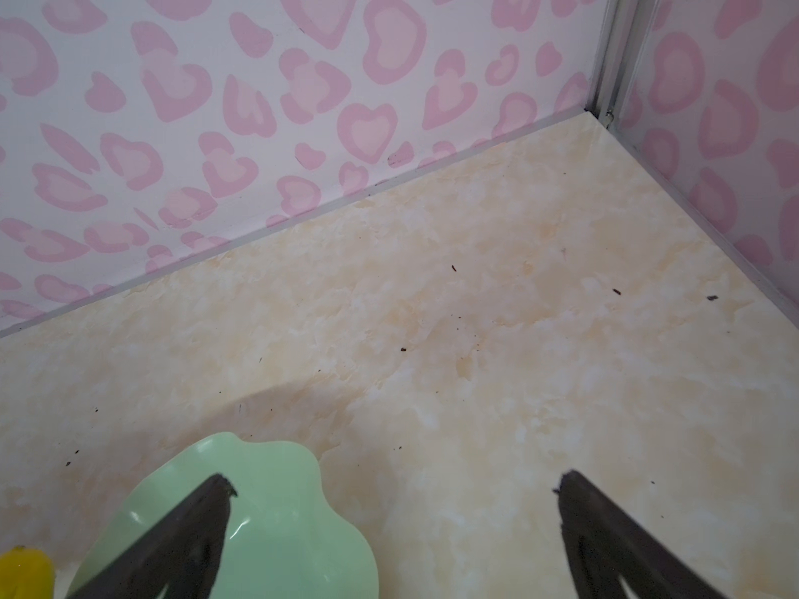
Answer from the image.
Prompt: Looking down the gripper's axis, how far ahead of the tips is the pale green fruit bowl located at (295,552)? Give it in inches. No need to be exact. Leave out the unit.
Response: 3

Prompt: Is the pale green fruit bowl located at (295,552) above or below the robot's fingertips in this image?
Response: below

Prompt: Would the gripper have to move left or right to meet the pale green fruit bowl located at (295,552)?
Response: left

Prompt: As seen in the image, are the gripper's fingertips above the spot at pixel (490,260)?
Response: no

